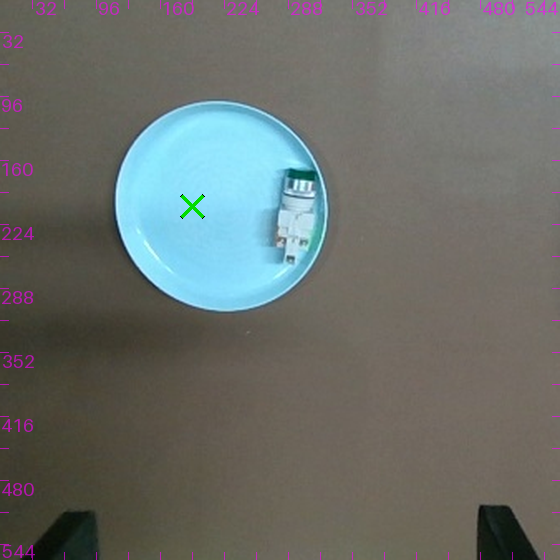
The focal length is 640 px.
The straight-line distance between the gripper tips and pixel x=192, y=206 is 44.4 cm.
